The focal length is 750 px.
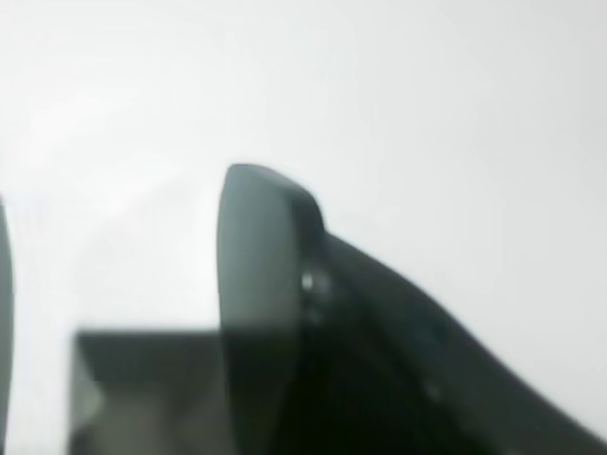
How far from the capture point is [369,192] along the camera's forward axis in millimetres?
122

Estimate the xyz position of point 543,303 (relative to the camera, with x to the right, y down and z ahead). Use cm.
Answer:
(3.5, 1.2, 12.4)

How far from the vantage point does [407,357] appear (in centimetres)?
7.5

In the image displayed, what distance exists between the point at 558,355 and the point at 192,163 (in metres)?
0.063

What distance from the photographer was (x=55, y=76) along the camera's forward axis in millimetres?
116

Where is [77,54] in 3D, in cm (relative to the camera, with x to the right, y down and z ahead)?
(-3.6, -2.8, 11.7)

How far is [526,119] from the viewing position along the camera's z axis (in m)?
0.127

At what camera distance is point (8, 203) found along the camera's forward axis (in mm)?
113

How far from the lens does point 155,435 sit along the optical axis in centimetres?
11.4

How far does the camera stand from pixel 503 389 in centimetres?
7.3

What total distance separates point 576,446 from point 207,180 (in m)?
0.068

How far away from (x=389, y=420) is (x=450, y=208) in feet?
0.185

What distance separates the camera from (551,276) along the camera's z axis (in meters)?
0.125

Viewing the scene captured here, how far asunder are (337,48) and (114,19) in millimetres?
36

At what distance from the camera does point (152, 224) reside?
11.6 cm

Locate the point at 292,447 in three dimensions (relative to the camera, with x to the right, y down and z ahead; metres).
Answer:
(-0.002, 0.026, 0.091)

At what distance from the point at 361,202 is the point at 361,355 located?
48mm
